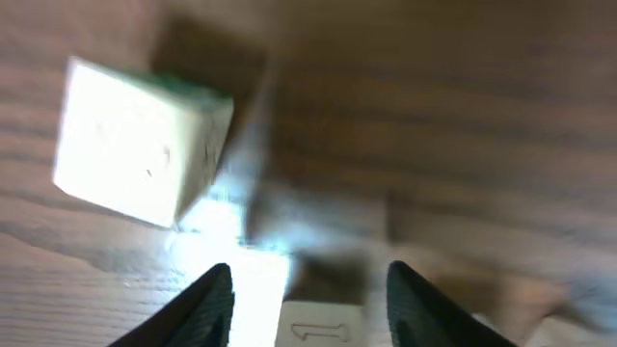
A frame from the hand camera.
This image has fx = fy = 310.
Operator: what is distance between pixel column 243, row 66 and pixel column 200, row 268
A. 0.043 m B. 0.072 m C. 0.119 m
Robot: B
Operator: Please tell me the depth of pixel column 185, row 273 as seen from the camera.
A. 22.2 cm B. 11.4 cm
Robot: B
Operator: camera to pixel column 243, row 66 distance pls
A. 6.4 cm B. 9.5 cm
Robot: B
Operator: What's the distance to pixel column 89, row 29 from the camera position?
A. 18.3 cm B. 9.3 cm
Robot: B
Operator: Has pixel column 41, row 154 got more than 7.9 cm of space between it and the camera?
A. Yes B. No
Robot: A
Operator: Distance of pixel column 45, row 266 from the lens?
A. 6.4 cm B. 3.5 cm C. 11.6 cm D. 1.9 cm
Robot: C
